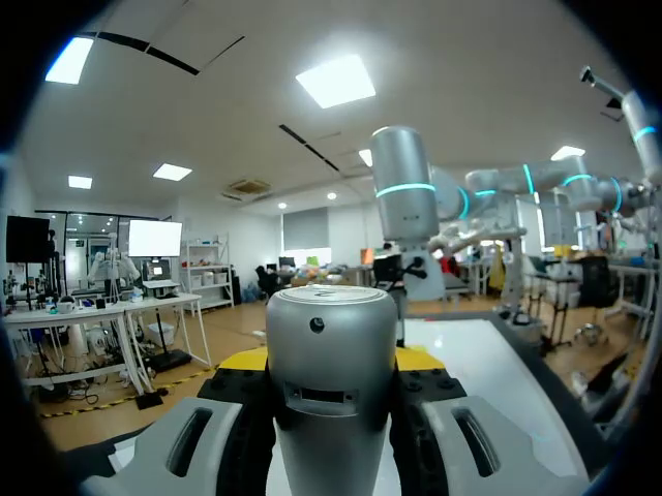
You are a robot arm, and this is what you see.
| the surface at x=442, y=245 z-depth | 1.7 m |
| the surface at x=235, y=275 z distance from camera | 5.1 m |
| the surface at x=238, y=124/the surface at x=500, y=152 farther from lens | The surface at x=500, y=152 |
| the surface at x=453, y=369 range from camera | 0.4 m |
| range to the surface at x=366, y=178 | 4.0 m |
